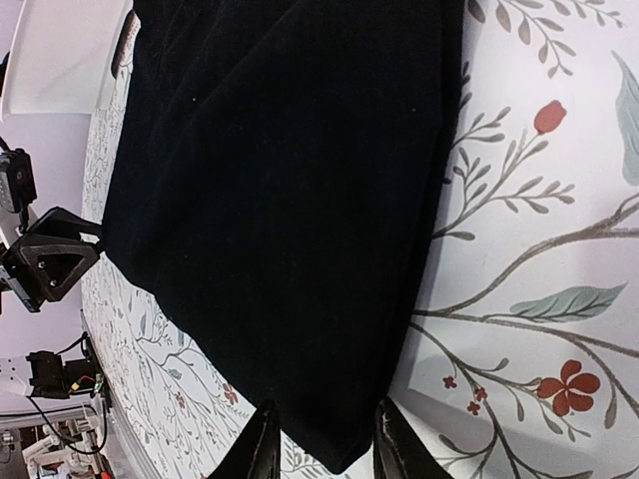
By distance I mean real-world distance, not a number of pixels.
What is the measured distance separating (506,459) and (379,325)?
0.186ft

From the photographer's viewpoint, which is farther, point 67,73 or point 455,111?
point 67,73

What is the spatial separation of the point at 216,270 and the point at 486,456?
123mm

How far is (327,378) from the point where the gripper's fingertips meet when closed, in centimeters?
1.2

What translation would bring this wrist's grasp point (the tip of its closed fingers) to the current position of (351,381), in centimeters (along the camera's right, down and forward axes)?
(0.8, -0.8, 0.5)

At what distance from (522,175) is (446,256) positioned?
0.030m

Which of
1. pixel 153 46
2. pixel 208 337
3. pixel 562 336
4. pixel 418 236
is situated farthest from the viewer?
pixel 153 46

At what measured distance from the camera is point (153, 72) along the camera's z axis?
0.208 meters

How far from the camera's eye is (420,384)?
94mm

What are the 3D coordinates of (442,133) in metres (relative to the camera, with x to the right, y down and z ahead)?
(0.034, -0.029, 0.088)

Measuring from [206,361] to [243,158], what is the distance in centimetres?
13.0

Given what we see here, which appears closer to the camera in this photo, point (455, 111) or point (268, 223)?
point (455, 111)

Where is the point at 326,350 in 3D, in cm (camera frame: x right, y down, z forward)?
(0.2, 3.6, 10.3)

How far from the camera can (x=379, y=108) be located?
8.8 centimetres

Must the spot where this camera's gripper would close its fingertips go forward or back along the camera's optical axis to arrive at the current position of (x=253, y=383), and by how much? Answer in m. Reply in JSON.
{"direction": "forward", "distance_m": 0.033}

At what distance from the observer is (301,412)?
10.9cm

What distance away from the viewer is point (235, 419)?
0.558 feet

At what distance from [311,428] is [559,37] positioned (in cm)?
14.2

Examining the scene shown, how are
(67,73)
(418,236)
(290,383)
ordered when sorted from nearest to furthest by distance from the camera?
(418,236)
(290,383)
(67,73)

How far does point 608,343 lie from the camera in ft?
0.191

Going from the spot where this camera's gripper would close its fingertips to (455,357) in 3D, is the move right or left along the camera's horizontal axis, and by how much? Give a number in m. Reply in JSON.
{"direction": "right", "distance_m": 0.036}

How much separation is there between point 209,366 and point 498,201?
7.01 inches

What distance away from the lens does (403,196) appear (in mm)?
87

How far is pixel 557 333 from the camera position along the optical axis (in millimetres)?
68

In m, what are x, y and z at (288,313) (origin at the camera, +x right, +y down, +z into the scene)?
(-0.011, 0.026, 0.114)

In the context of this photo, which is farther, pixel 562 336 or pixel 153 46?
pixel 153 46

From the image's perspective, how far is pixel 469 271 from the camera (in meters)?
0.085
